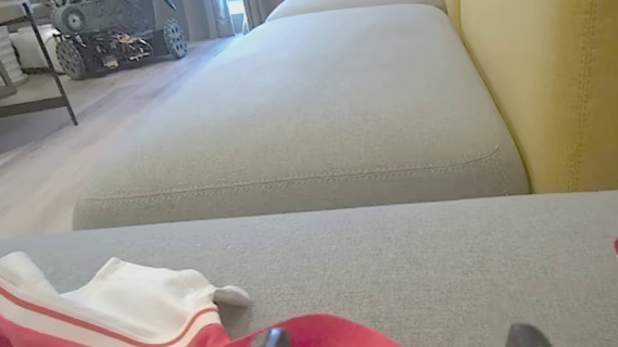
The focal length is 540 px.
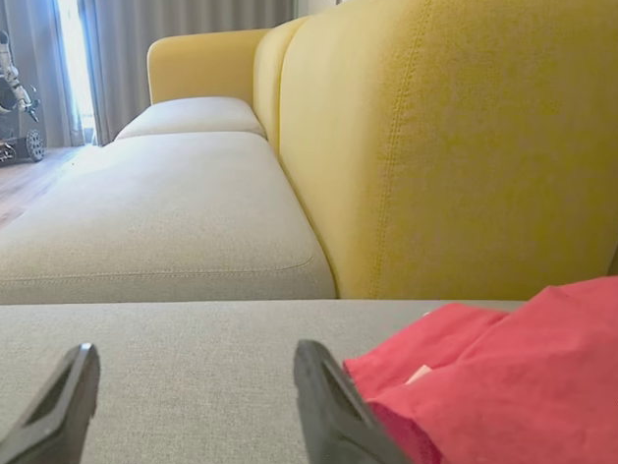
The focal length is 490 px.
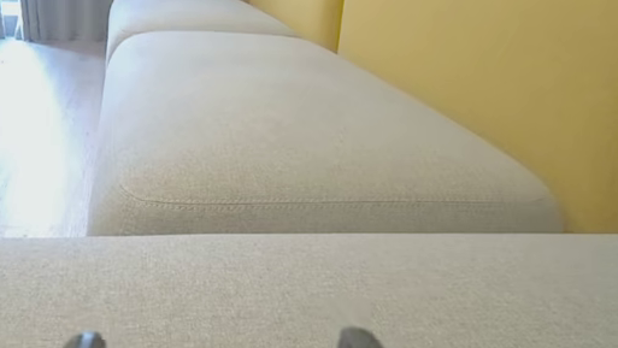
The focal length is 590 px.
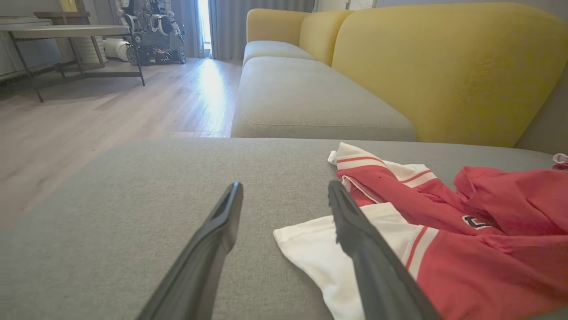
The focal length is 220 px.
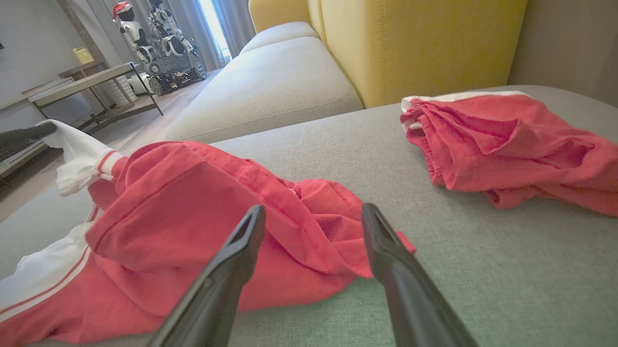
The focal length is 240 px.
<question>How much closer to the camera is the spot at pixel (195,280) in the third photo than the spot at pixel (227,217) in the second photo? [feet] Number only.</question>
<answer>1.3</answer>
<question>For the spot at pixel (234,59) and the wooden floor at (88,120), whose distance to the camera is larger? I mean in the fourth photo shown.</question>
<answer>spot at pixel (234,59)</answer>
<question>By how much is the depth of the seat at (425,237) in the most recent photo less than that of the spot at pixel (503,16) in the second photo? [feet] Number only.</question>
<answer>1.2</answer>
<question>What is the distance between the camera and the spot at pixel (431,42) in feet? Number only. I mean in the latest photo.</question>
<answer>1.5</answer>
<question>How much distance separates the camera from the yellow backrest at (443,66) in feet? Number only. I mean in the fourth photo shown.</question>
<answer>2.0</answer>
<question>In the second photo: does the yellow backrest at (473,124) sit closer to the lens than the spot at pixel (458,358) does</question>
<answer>no</answer>
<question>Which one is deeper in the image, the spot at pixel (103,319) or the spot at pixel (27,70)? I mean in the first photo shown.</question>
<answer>spot at pixel (27,70)</answer>
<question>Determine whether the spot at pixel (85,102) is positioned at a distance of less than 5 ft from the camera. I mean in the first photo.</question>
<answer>no</answer>
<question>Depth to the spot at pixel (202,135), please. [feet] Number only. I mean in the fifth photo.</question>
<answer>2.0</answer>
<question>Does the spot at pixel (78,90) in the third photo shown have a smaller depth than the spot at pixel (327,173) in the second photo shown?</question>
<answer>no</answer>
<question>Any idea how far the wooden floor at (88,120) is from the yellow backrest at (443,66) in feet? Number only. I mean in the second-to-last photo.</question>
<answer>5.8</answer>
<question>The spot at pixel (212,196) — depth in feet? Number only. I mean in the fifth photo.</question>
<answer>0.5</answer>
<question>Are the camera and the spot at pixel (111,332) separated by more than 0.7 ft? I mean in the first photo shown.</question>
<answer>yes</answer>
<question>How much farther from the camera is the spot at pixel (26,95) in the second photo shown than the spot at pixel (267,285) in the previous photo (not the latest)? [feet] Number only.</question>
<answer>9.5</answer>
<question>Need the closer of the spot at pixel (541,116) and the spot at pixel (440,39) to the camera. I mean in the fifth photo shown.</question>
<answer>spot at pixel (541,116)</answer>
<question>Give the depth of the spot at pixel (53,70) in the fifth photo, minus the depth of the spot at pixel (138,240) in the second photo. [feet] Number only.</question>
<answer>4.9</answer>
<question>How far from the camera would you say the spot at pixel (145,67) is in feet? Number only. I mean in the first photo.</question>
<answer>11.2</answer>
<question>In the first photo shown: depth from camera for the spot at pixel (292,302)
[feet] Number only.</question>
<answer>1.0</answer>
